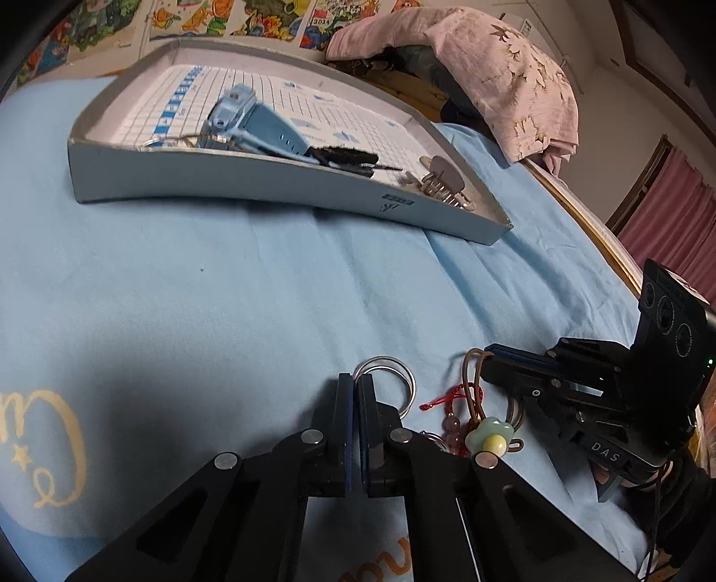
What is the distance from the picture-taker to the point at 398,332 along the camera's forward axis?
134 millimetres

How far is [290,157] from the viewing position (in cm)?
11.9

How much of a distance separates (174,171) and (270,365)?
0.095 m

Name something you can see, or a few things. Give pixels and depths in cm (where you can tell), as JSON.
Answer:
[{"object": "green flower pendant", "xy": [490, 437], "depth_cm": 10.1}, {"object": "pink cloth", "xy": [506, 76]}, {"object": "shallow grey tray", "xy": [269, 184], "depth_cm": 11.9}]

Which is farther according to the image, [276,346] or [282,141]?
[282,141]

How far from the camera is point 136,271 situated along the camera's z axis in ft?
0.277

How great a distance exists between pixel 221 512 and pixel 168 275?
0.291ft

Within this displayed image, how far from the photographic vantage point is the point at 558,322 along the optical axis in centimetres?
18.9

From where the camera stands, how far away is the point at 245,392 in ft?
0.287

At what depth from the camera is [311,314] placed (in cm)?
11.9

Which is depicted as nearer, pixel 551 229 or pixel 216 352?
pixel 216 352

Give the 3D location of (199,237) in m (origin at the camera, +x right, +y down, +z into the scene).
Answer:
(-0.069, -0.033, 0.107)

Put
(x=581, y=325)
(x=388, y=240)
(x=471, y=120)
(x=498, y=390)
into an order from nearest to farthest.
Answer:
(x=498, y=390), (x=388, y=240), (x=581, y=325), (x=471, y=120)

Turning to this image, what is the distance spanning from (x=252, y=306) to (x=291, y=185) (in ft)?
0.210

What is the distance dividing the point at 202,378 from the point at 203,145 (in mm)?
104

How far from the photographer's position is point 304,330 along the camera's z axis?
4.45 inches

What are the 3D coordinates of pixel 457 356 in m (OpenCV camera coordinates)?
(0.056, 0.024, 0.140)

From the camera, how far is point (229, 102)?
9.4 cm
